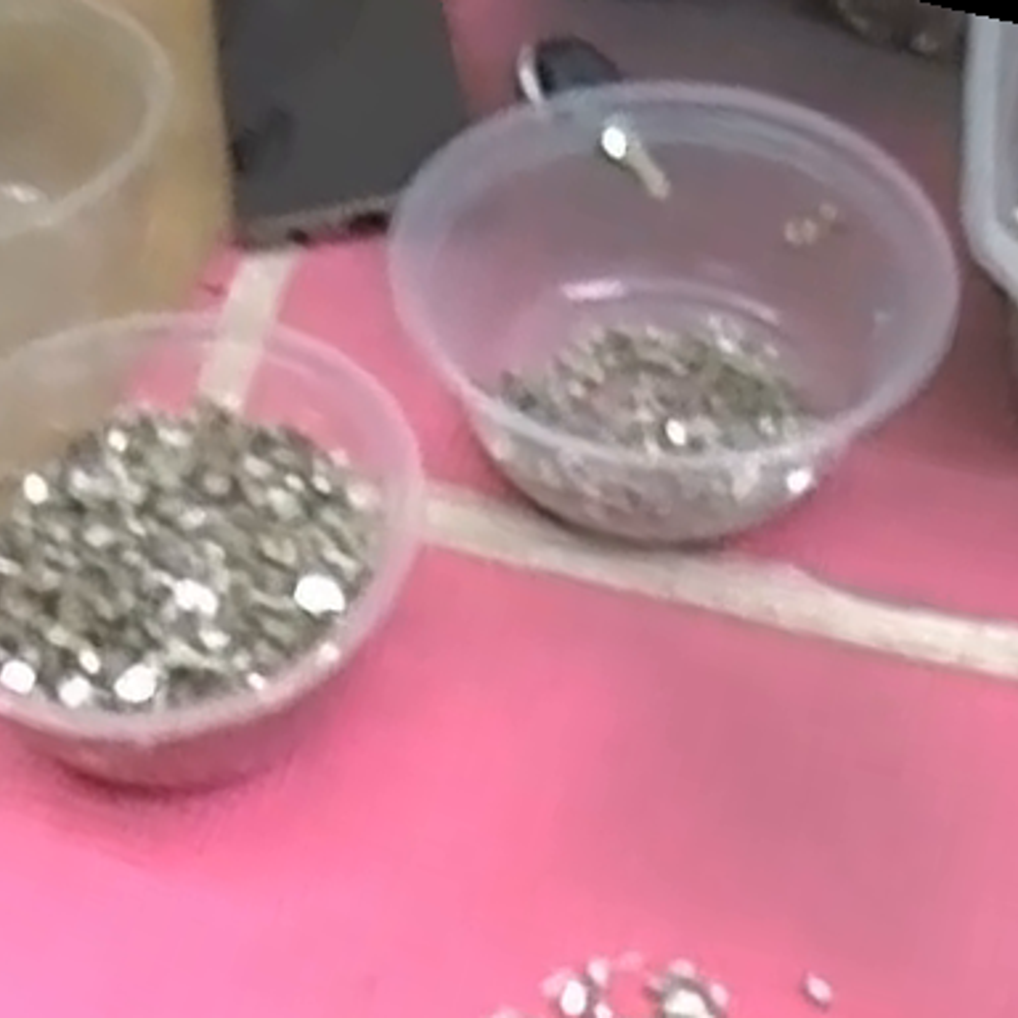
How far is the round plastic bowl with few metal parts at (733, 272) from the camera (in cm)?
51.0
